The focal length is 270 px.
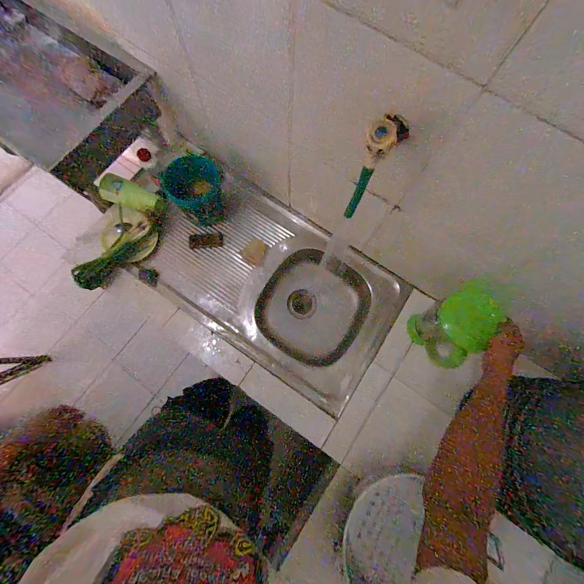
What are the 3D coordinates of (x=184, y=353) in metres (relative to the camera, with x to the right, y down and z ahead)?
(-0.338, 0.193, 0.862)

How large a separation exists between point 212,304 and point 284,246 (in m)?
0.30

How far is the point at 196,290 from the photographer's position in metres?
0.88

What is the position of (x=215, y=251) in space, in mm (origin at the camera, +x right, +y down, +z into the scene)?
(-251, -134, 889)

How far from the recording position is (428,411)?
28.02 inches

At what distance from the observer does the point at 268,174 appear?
2.854 feet

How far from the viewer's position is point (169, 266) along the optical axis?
0.86m

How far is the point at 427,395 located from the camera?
72.4 centimetres

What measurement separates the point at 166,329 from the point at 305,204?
0.60 metres

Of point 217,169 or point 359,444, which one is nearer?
point 359,444

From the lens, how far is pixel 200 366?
2.831ft

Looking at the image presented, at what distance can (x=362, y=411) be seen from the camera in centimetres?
79.2

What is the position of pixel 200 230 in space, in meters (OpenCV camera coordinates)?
(-0.297, -0.201, 0.879)

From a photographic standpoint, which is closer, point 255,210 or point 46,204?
point 46,204

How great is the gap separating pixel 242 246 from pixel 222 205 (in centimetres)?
14.6

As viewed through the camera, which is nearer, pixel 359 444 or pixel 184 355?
pixel 359 444

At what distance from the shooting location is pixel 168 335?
0.86 m

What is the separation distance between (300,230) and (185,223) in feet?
1.23

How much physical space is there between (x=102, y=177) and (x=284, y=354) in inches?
29.87

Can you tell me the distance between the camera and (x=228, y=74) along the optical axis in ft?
2.44

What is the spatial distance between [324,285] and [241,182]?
43.5cm
